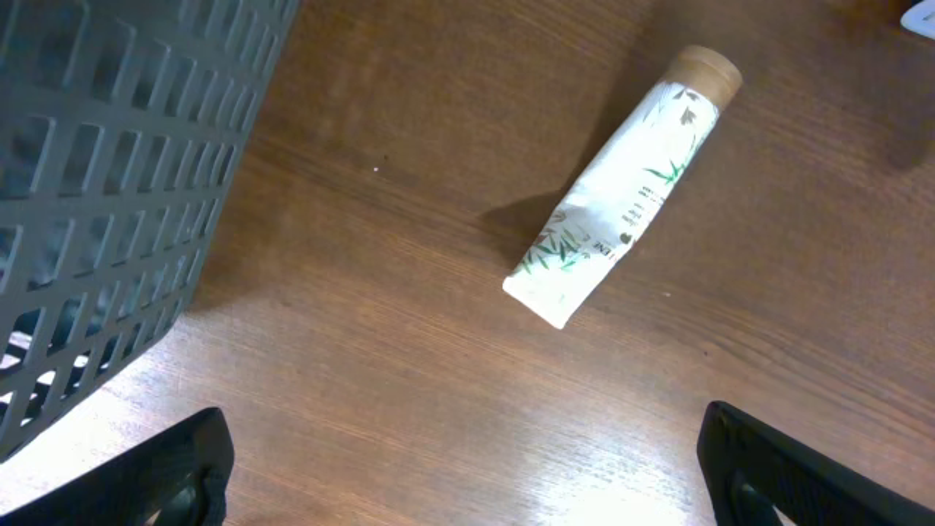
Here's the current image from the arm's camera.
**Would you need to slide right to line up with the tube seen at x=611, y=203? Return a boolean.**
true

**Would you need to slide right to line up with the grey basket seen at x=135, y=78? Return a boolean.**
false

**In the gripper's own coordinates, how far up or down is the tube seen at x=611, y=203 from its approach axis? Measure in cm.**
3.7 down

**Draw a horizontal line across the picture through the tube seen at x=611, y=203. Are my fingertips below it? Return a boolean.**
true

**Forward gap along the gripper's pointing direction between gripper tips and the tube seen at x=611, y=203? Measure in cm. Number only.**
24.8

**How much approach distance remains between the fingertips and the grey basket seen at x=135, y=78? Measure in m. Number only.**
0.121

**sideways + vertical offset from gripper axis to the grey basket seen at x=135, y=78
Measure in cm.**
12.6 left, then 5.7 up

